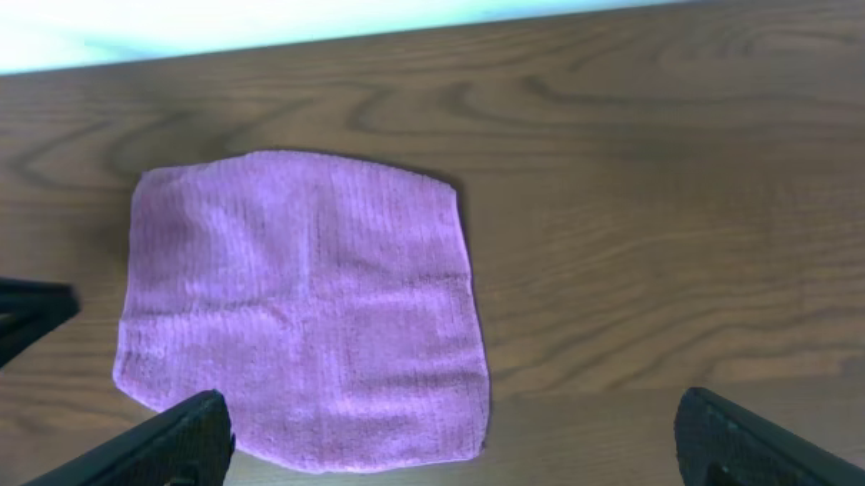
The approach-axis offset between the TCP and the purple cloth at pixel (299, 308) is twenty-seven centimetres.
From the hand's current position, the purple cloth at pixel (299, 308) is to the left.
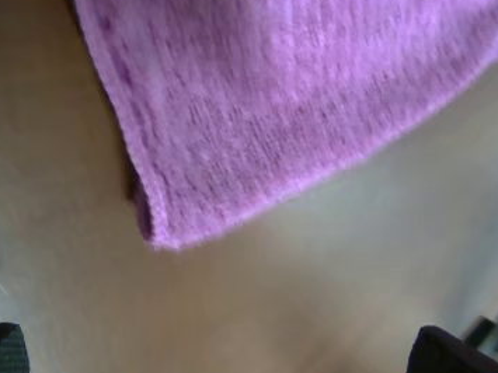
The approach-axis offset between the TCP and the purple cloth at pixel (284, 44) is seven centimetres.
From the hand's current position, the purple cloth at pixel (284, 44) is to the right.
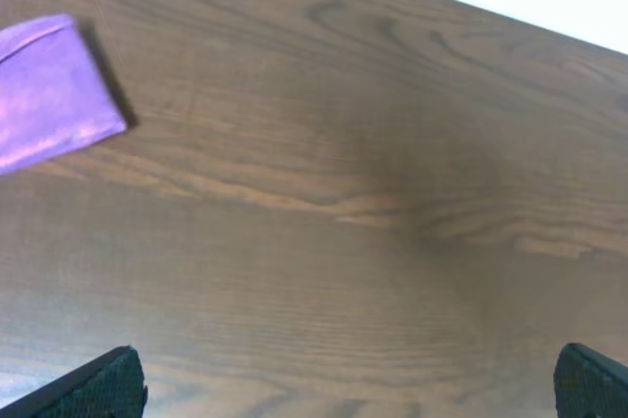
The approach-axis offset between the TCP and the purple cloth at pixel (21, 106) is thirty-three centimetres.
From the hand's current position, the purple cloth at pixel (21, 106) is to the left.
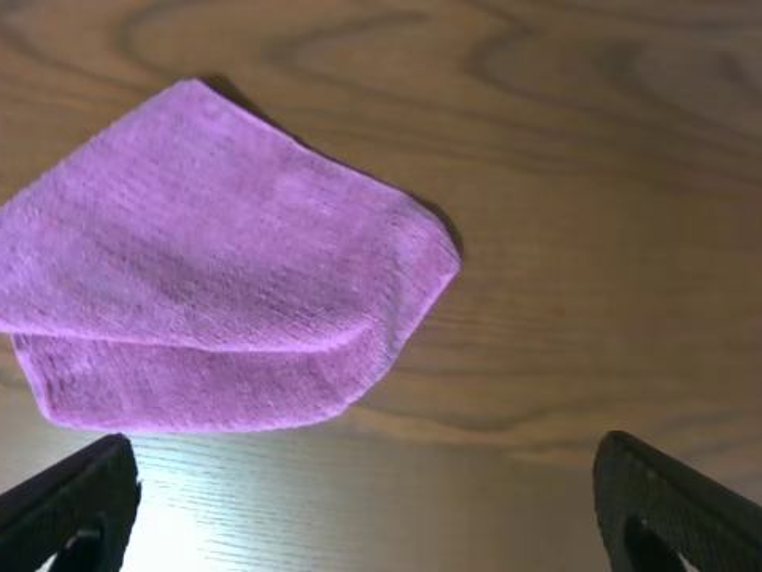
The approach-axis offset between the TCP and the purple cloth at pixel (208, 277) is twenty-four centimetres.
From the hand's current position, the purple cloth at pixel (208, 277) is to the left.
